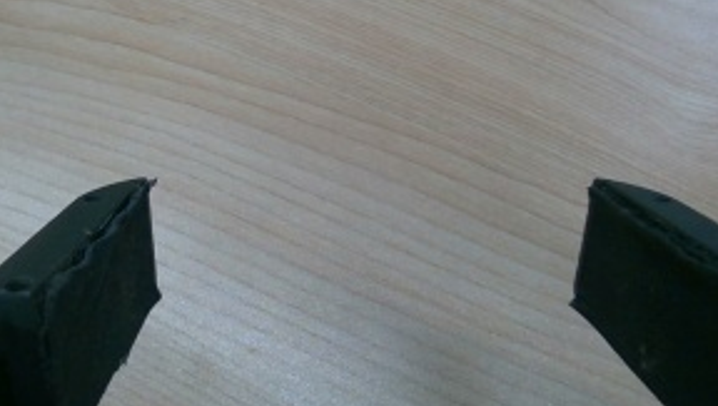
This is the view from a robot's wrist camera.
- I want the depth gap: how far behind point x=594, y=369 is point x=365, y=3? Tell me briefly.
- Point x=365, y=3 is farther from the camera than point x=594, y=369 by 5.7 cm.
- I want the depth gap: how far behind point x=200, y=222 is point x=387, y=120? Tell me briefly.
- Point x=387, y=120 is farther from the camera than point x=200, y=222 by 2.5 cm.
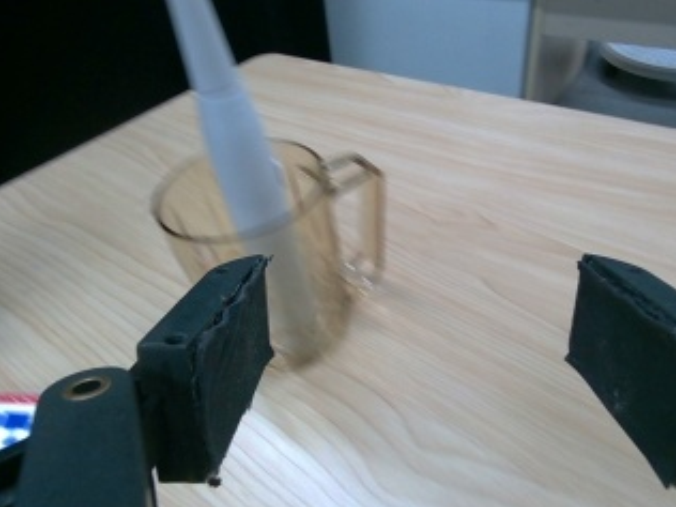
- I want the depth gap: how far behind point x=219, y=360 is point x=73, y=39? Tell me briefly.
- Point x=73, y=39 is farther from the camera than point x=219, y=360 by 113.5 cm.
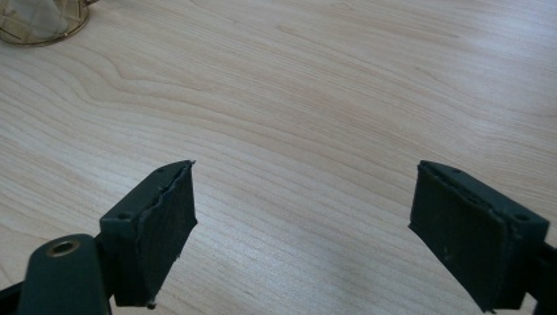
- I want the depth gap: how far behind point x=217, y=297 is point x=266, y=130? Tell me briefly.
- Point x=266, y=130 is farther from the camera than point x=217, y=297 by 5.1 cm.
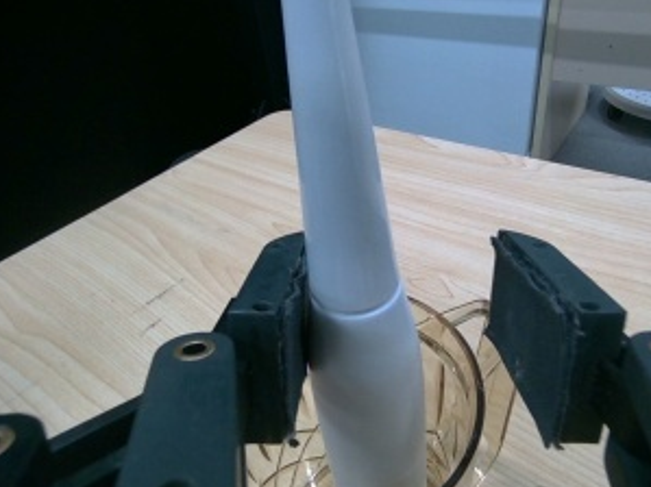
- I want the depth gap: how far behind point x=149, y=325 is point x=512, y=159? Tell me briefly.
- Point x=512, y=159 is farther from the camera than point x=149, y=325 by 9.3 cm.
